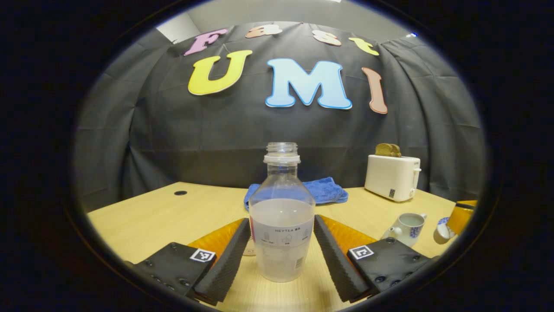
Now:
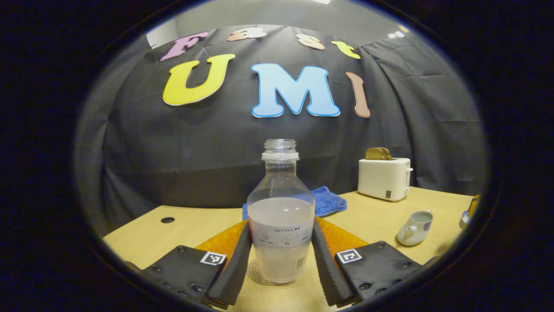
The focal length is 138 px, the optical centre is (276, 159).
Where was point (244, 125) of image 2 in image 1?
[258, 113]
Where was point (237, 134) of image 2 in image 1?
[253, 122]
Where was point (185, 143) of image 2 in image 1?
[205, 128]
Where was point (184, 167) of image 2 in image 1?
[204, 148]
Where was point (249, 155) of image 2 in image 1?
[260, 140]
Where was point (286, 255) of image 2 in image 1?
moved
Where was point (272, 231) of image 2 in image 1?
moved
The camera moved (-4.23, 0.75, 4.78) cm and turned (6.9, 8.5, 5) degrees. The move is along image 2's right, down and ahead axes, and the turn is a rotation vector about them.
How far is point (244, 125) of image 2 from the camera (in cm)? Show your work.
In image 1: (258, 113)
Lens distortion: too large to triangulate
Depth ≈ 46.0 cm
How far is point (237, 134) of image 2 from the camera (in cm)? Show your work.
In image 1: (253, 122)
Lens distortion: too large to triangulate
Depth ≈ 45.9 cm
